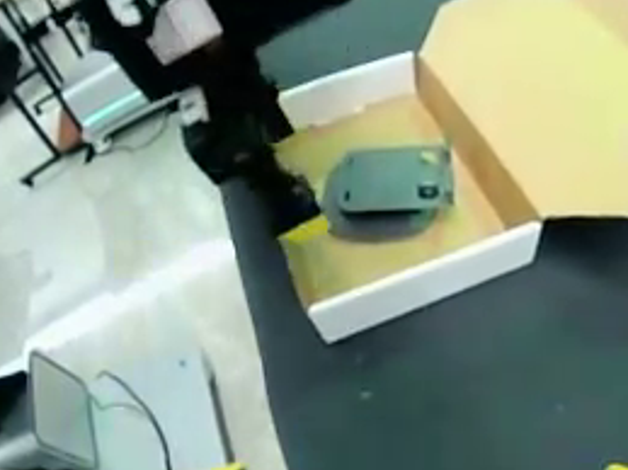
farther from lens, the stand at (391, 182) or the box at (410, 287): The stand
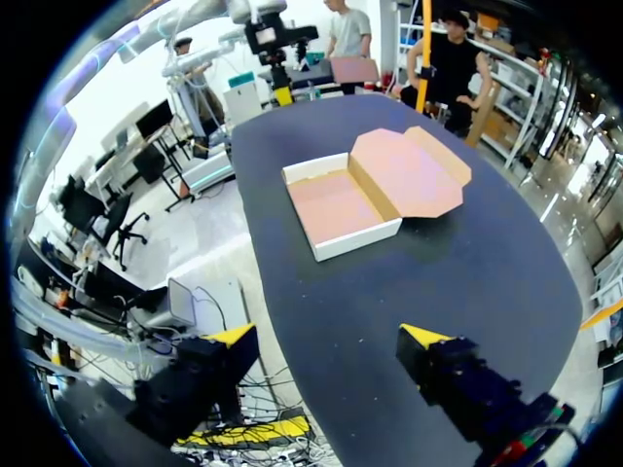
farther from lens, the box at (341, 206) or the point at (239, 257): The point at (239, 257)
